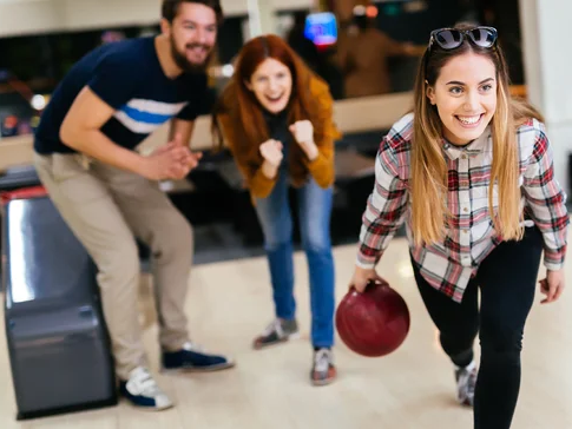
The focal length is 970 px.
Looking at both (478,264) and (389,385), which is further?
(389,385)

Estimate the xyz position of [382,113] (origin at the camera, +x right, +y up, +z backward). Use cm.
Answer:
(93, 97, -932)

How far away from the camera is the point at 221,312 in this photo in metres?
5.39

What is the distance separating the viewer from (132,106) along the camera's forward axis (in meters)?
3.83

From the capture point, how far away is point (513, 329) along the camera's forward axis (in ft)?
8.47

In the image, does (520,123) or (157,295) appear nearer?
(520,123)

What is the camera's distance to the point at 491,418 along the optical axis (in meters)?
2.59

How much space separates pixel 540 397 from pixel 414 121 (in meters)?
1.37

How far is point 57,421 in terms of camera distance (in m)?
3.96

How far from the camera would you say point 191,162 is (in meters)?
3.83

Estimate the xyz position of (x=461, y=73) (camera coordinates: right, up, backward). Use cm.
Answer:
(46, 37, -253)

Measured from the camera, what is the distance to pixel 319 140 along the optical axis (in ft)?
13.1

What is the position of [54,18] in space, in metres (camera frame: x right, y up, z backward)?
(-2.90, 2.47, -12.34)

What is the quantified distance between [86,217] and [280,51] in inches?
40.0

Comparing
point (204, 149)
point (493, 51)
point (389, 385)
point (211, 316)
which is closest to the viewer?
point (493, 51)

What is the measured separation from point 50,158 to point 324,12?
27.6 ft

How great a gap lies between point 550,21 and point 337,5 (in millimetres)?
4753

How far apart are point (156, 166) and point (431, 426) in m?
1.43

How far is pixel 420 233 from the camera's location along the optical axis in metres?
2.64

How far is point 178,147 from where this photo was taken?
150 inches

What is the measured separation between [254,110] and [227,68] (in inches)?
322

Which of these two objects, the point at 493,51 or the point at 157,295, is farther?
the point at 157,295

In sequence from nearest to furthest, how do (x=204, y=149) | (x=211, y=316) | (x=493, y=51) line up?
1. (x=493, y=51)
2. (x=211, y=316)
3. (x=204, y=149)
